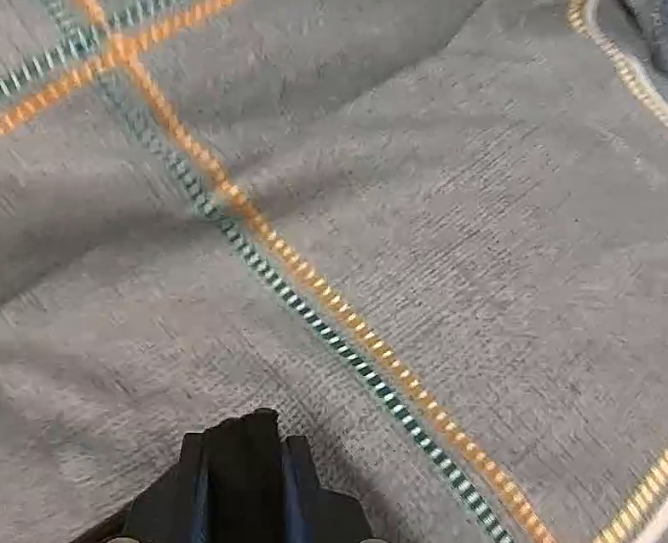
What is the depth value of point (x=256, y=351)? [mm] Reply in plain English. In this image, the depth of point (x=256, y=351) is roughly 151 mm.
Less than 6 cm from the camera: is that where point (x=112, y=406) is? no
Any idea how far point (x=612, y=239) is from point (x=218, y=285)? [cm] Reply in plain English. The straight-line distance between point (x=612, y=239) and point (x=218, y=285) is 14.0 cm.
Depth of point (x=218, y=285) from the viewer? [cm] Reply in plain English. Relative to the camera, point (x=218, y=285) sits at a depth of 16.0 cm.
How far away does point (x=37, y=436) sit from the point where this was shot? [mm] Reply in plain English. The depth of point (x=37, y=436) is 133 mm.
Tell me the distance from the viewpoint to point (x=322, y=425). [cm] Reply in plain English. Measured from the camera, point (x=322, y=425) is 14.1 cm away.
